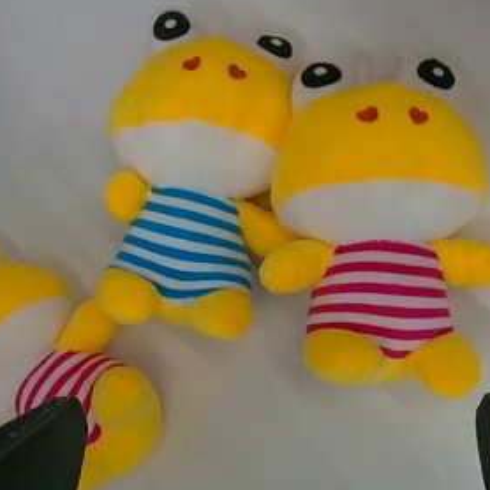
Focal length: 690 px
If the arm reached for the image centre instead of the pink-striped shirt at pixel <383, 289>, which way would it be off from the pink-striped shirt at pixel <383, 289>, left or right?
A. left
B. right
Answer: A
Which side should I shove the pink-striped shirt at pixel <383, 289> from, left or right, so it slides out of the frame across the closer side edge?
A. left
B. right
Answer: A
